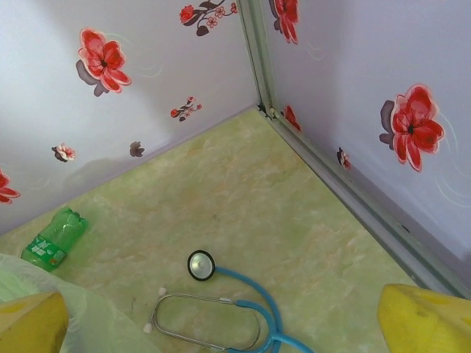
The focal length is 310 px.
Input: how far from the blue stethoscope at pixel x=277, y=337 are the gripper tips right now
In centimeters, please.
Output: 33.2 centimeters in a straight line.
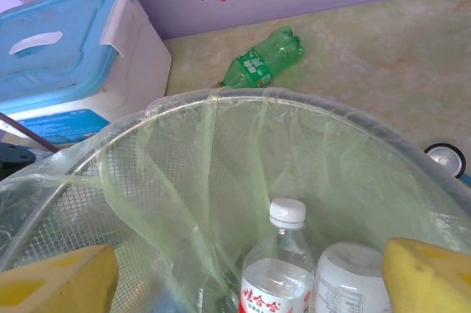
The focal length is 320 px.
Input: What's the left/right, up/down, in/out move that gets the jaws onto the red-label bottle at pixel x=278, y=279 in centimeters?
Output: I'd say 2.8 centimeters right, 15.7 centimeters down and 12.6 centimeters forward.
